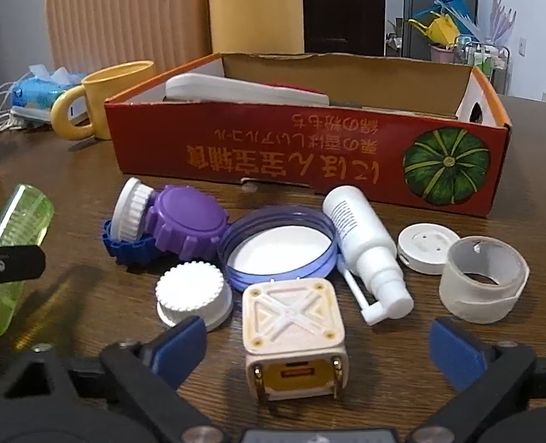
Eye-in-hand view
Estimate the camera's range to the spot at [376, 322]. approx. 17.7 cm
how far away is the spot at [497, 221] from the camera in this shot approx. 24.9 cm
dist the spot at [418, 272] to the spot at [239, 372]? approx. 11.6 cm
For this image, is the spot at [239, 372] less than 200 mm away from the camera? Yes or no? yes
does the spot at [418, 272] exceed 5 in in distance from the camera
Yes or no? yes
